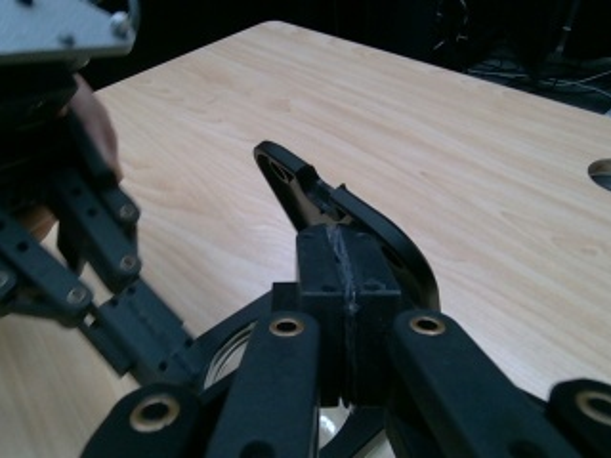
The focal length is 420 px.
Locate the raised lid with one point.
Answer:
[298, 180]

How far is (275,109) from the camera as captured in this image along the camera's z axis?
0.465m

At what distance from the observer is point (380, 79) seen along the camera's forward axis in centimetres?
49.7

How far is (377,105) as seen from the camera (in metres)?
0.453

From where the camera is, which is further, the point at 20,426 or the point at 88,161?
the point at 20,426

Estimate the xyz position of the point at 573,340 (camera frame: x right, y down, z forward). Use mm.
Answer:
(157, 65, 244)

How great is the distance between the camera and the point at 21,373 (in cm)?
25.8

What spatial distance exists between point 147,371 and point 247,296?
140 mm

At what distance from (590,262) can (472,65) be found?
1.902m

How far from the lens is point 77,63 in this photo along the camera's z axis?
0.142 metres

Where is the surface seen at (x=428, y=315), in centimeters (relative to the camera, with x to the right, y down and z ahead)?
(2.1, 1.5, 7.1)

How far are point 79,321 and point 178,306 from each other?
14.2 cm

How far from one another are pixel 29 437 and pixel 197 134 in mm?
309

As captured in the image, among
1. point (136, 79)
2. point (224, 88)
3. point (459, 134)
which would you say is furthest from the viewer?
point (136, 79)

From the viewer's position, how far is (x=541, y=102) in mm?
428

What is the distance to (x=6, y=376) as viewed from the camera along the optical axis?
0.841 ft

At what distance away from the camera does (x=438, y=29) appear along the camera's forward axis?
166.8 centimetres

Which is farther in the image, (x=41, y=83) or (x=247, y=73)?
(x=247, y=73)
